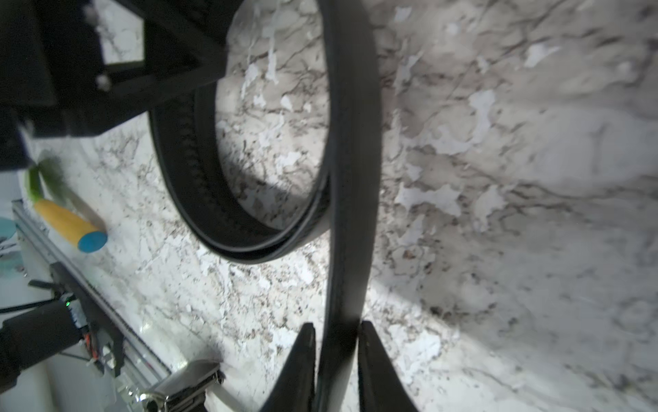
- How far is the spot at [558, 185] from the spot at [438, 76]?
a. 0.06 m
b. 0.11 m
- a
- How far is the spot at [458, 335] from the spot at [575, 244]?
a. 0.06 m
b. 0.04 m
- a
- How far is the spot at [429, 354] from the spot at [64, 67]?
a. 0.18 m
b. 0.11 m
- a
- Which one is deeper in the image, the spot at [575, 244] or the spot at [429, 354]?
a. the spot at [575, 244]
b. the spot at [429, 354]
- b
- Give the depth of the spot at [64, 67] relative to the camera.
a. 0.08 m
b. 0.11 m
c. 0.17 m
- a
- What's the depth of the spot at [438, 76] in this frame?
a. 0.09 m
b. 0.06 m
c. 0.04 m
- a
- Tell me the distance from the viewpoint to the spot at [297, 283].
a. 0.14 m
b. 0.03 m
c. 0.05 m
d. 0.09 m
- a
